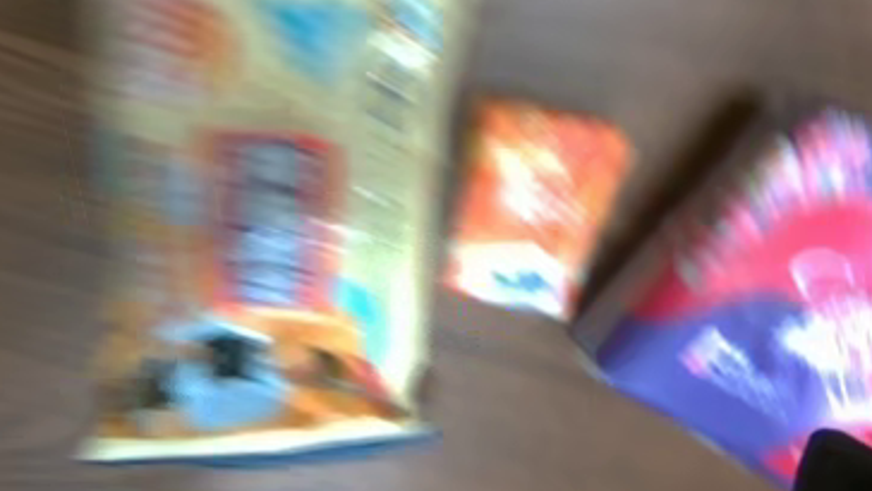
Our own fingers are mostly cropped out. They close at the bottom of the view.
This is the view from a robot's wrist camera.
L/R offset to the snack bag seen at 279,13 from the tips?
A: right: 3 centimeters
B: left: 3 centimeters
B
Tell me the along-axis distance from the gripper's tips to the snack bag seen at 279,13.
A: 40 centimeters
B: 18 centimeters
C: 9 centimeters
B
